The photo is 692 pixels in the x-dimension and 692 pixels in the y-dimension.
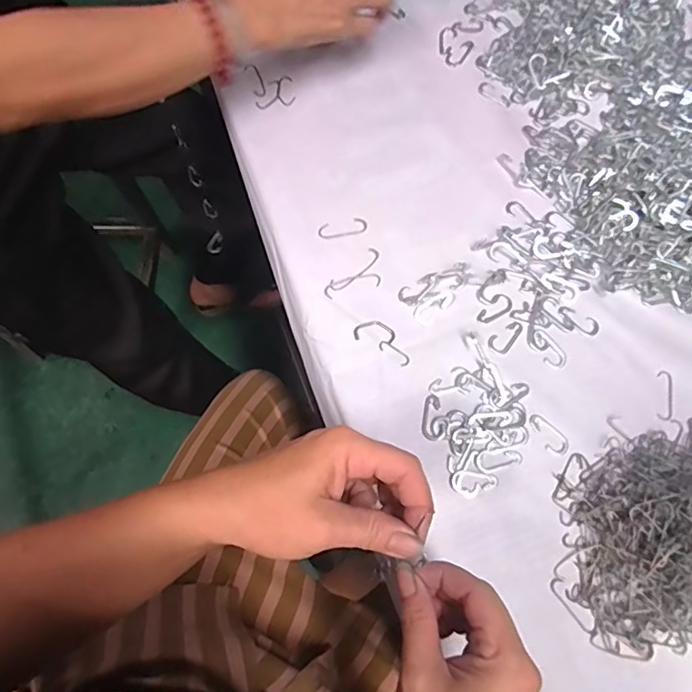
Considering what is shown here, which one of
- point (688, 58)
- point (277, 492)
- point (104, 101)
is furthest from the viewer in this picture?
point (688, 58)

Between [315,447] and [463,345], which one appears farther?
[463,345]

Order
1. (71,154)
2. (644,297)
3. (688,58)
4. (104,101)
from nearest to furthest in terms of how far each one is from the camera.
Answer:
(104,101)
(644,297)
(688,58)
(71,154)

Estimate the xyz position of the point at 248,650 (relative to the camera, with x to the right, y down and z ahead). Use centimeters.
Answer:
(-6.7, 21.0, 35.6)

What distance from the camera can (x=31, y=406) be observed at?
1183 millimetres

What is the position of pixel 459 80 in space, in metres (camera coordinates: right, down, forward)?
(0.117, -0.274, 0.533)

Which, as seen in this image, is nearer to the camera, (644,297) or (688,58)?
(644,297)

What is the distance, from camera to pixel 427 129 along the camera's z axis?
51.3 centimetres

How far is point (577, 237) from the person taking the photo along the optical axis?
0.473 m

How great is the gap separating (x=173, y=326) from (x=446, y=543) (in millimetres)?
591

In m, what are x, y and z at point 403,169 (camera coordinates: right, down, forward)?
(0.055, -0.170, 0.498)

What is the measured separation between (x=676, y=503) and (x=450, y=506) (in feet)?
0.548

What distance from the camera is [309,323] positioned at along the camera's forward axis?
0.445m

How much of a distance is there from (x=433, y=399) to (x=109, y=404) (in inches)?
38.42

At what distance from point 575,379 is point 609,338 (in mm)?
51

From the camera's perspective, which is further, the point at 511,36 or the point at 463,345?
the point at 511,36

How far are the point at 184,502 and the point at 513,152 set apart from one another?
0.434m

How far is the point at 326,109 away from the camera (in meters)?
0.513

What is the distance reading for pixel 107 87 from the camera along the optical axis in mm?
392

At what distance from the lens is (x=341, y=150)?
499mm

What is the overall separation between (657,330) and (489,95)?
0.283m

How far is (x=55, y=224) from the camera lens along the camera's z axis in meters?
0.631

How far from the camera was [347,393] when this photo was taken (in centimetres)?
42.5
